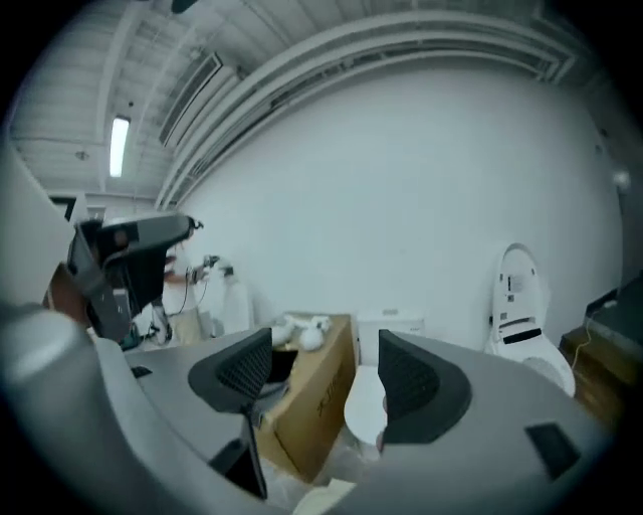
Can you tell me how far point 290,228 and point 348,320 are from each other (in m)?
0.813

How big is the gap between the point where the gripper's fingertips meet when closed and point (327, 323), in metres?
0.848

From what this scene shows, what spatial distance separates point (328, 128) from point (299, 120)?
0.348 meters

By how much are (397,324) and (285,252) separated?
3.117 ft

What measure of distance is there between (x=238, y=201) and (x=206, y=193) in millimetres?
914

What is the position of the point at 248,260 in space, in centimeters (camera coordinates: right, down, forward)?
(-73.9, 3.3, 144.2)

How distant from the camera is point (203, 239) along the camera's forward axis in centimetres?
188.9

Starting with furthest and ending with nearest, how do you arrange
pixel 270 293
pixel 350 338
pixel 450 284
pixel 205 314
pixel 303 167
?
pixel 205 314, pixel 270 293, pixel 303 167, pixel 350 338, pixel 450 284

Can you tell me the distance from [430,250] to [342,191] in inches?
27.12

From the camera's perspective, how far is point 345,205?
1003 millimetres

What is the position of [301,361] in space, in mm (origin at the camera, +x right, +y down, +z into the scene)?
(-89, 460, 587)

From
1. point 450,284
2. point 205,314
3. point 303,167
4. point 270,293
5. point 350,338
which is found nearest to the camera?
point 450,284

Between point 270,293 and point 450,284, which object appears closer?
point 450,284

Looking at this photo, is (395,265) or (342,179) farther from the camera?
(342,179)

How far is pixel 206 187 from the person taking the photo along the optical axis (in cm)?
182.4

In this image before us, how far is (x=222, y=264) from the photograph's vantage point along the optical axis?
5.075 ft

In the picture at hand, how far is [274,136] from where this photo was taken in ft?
4.052

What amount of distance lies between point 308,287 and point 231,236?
3.601 feet

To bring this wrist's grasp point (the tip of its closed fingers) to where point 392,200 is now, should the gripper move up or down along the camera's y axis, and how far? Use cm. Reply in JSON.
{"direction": "up", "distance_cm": 40.3}

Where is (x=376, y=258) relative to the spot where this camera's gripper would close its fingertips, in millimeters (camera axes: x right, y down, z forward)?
(351, -45, 830)

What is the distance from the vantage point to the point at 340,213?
1.021m

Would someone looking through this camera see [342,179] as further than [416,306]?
Yes

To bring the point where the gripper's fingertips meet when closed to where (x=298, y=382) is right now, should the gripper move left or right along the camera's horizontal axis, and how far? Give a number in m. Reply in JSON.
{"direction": "left", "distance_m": 0.078}

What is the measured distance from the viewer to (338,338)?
0.765m

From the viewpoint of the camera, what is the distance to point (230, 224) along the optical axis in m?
1.556

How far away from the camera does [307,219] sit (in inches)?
44.47

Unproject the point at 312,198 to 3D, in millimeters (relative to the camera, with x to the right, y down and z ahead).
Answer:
(-69, -437, 1101)
